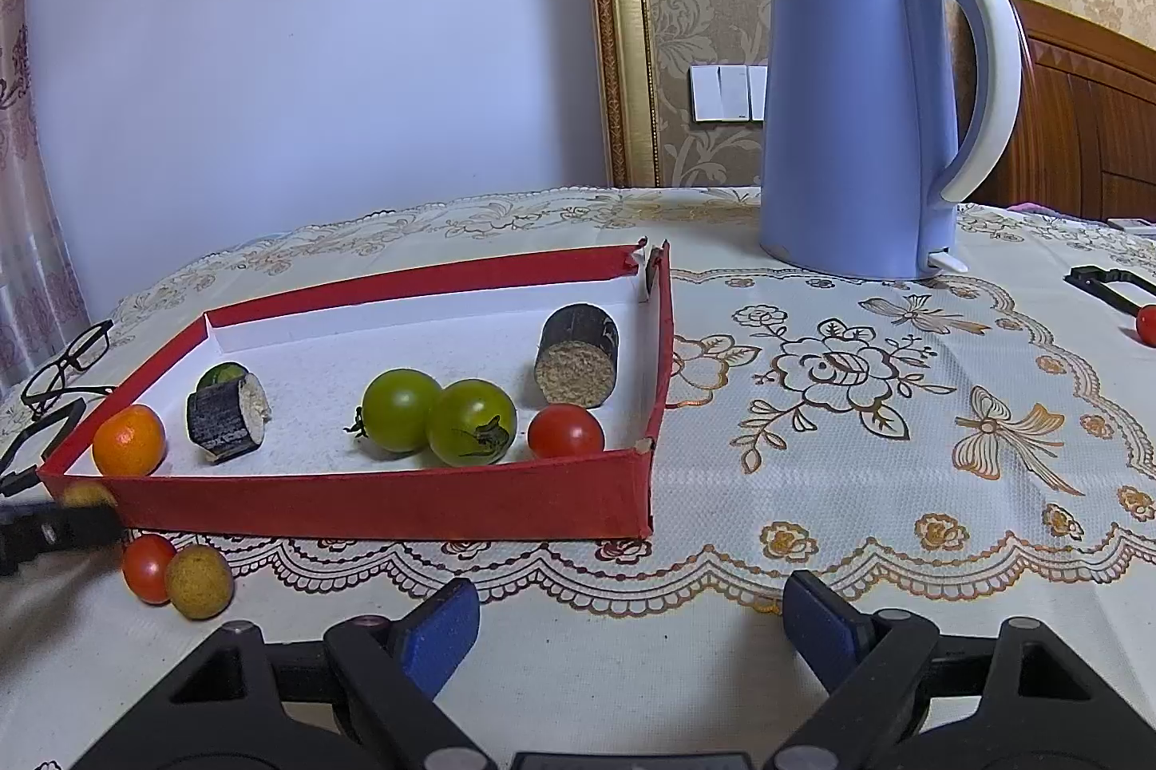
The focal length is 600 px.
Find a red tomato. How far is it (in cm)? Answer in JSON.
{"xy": [565, 429], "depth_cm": 20.1}
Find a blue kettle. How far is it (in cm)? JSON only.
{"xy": [867, 174], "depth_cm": 32.4}
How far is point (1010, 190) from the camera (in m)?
0.79
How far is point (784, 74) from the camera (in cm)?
32.8
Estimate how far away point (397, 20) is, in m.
0.73
